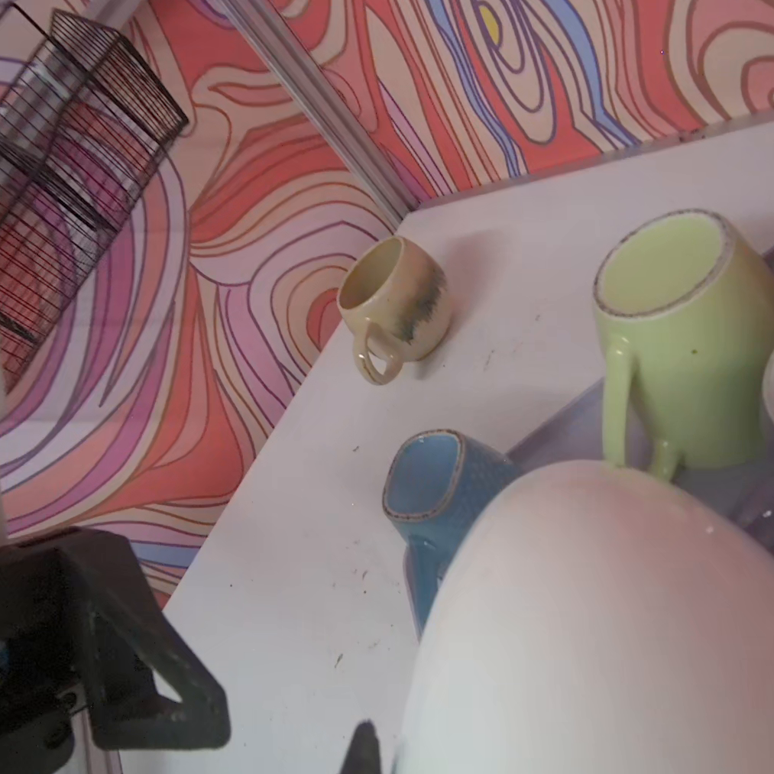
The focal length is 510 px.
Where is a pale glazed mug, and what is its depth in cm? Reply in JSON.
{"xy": [396, 303], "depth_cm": 44.9}
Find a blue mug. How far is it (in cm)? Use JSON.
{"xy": [447, 472], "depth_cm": 25.1}
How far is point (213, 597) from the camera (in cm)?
56.3
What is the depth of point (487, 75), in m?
0.518
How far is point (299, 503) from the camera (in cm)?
53.8
